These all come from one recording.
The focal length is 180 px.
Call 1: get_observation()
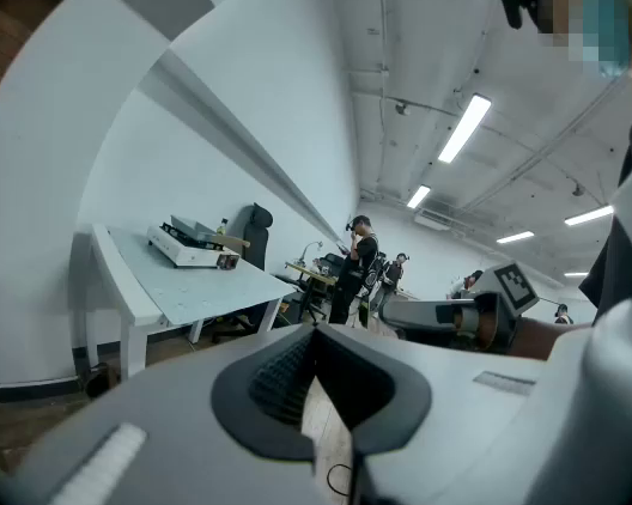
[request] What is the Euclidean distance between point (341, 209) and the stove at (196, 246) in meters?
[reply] Somewhere around 3.12 m.
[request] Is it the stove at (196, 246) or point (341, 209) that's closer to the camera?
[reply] The nearer one is the stove at (196, 246).
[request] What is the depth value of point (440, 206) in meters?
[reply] The depth is 4.14 m.
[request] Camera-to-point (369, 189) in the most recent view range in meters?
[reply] 4.63 m, roughly.
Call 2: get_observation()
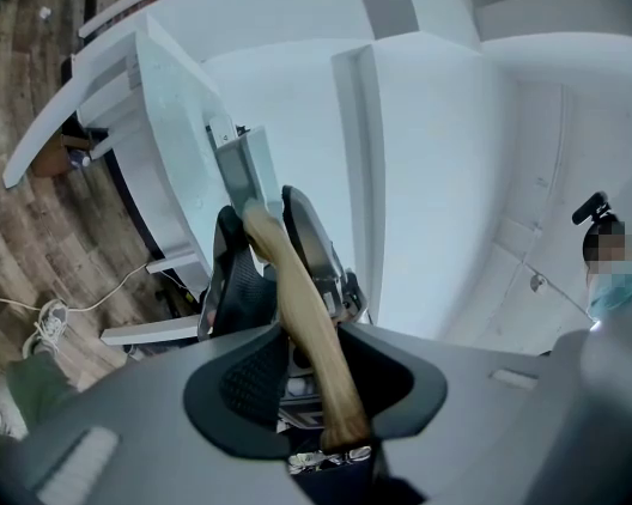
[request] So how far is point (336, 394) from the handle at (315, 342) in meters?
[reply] Around 0.03 m, point to point.
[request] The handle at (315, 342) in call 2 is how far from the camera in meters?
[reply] 0.10 m.
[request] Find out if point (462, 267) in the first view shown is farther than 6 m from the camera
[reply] no
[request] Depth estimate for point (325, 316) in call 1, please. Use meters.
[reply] About 2.64 m from the camera.
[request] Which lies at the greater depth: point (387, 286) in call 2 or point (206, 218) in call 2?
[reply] It would be point (387, 286) in call 2.
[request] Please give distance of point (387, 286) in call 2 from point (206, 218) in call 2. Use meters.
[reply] Around 1.36 m.
